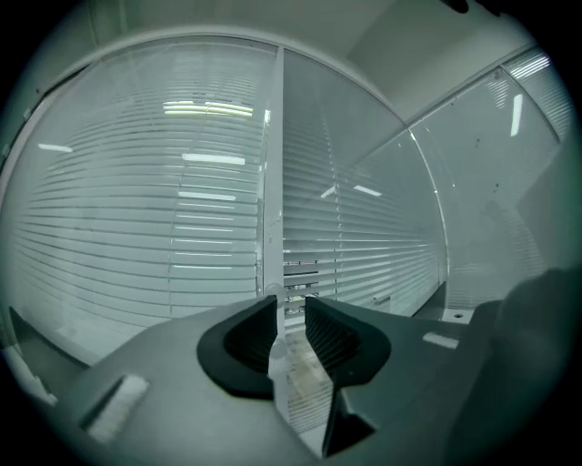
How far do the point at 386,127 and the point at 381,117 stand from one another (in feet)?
0.340

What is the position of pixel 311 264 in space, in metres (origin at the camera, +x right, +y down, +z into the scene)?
(0.040, 0.066, 0.264)

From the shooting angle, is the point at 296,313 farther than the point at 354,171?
No

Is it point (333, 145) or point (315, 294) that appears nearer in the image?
point (315, 294)

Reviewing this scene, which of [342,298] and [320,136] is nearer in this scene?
[342,298]

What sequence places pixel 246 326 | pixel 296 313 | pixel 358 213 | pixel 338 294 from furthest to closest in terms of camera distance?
1. pixel 358 213
2. pixel 338 294
3. pixel 296 313
4. pixel 246 326

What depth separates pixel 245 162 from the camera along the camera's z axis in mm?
234

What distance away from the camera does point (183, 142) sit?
0.188m

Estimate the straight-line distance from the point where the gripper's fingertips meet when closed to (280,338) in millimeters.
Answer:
143

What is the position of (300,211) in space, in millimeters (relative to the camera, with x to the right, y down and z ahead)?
(20, -39, 275)

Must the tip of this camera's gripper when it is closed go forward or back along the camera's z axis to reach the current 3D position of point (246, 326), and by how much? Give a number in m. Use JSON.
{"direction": "back", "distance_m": 0.047}

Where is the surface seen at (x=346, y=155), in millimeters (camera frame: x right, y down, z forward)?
(172, -232, 375)

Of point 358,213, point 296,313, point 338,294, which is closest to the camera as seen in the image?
point 296,313

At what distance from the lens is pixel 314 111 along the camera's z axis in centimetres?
36.7

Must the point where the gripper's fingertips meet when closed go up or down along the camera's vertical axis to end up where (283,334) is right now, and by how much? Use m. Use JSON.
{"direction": "down", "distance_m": 0.113}

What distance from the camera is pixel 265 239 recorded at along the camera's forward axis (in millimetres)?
210

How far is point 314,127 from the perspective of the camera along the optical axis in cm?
34.6

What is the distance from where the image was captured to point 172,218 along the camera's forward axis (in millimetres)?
169

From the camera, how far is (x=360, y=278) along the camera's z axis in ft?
1.012

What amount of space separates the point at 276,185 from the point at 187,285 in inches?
8.40

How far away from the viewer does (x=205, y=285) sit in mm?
174

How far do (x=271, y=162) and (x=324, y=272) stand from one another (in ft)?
0.789

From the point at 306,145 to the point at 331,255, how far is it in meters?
0.278

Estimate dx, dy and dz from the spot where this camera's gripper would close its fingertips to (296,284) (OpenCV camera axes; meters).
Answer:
(0.003, 0.045, 0.131)

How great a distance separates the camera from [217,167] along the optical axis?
0.692ft

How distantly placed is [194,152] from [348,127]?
51.0 centimetres

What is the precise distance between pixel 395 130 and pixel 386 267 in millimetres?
917
